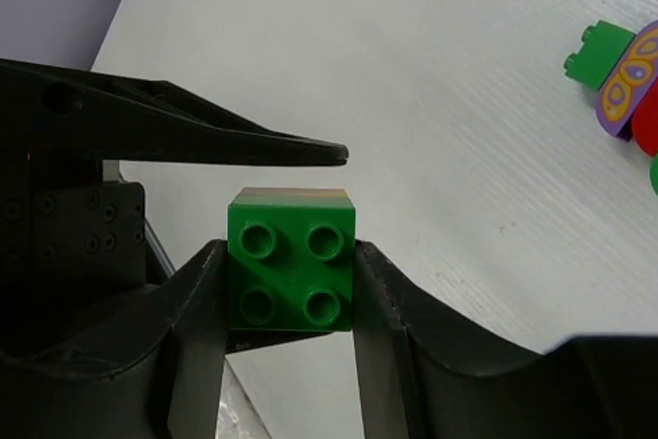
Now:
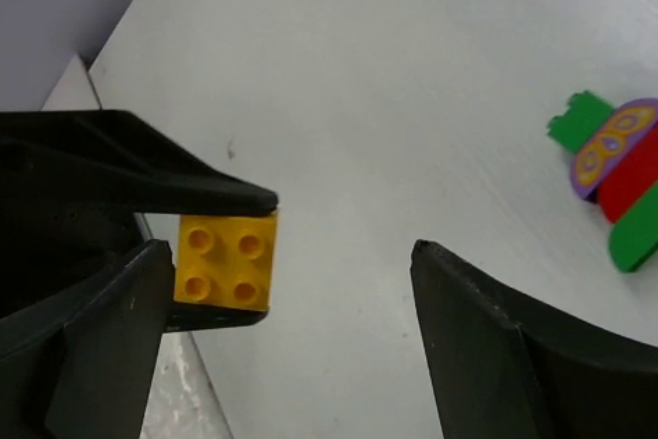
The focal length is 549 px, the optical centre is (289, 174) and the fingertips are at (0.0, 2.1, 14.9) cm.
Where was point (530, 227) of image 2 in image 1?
[560, 177]
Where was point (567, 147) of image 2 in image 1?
[589, 85]
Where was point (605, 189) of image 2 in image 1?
[639, 121]
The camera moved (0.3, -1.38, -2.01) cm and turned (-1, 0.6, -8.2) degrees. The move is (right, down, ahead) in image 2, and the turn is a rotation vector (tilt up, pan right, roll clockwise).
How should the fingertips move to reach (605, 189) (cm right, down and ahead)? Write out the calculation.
Match in image 1: (639, 121)
Lens distortion: small
Without the rotation = (639, 121) rotated by (1, -0.6, 8.2) degrees = (636, 162)
Shift in x = 636 - 605 = 31 px
Pixels from centre = 636 - 289 = 347 px
Depth = (focal length * move right - pixels from centre * move ahead) / shift = (549 * 0.3 - 347 * (-2.01)) / 31 = (164.7 - (-697.47)) / 31 = 862.17 / 31 = 27.8 cm
Right of the camera ~ 16.2 cm
Down from the camera ~ 0.8 cm
Offset = (right, down, depth) - fingertips = (16.2, 0.8, 27.8) - (0.0, 2.1, 14.9) = (16.2, -1.3, 12.9) cm
If I closed now, would that point be between the fingertips? no
